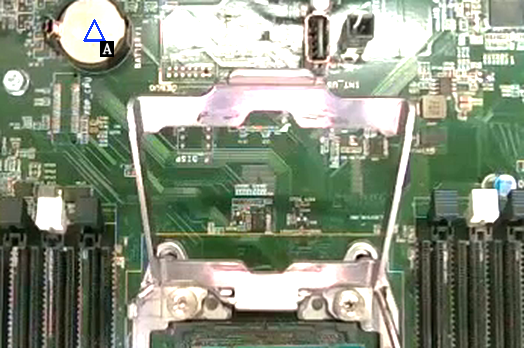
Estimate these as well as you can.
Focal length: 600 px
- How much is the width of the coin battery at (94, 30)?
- 23 mm
